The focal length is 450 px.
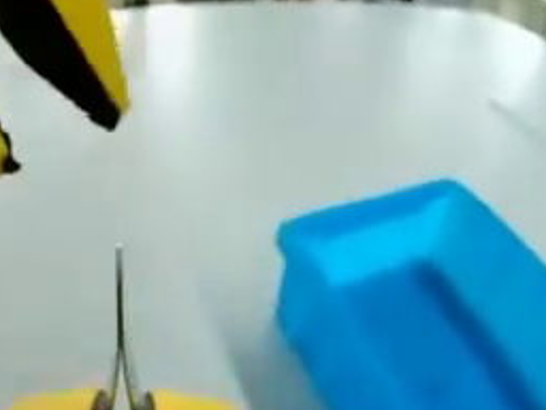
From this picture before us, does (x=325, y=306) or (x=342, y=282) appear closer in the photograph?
(x=325, y=306)

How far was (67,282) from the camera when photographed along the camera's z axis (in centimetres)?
21.8

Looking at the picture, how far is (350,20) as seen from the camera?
28.78 inches

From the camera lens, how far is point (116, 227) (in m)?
0.258

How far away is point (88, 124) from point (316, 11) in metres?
0.544

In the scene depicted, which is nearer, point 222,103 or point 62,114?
point 62,114

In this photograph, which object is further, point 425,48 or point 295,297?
point 425,48

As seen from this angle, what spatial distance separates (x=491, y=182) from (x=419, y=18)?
600 mm

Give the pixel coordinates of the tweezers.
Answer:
[122, 327]

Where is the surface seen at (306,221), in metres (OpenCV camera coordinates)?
(0.015, 0.007, 0.203)

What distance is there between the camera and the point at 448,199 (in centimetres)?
24.4

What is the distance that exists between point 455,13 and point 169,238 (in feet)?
3.192

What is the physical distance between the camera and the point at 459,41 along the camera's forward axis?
73.2 cm

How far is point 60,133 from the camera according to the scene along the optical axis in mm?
335

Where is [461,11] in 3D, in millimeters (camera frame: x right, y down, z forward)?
(506, -445, 992)

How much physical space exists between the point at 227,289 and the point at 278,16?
585 millimetres

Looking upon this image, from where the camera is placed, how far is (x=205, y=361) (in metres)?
0.197

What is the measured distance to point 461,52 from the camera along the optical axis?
0.670 meters
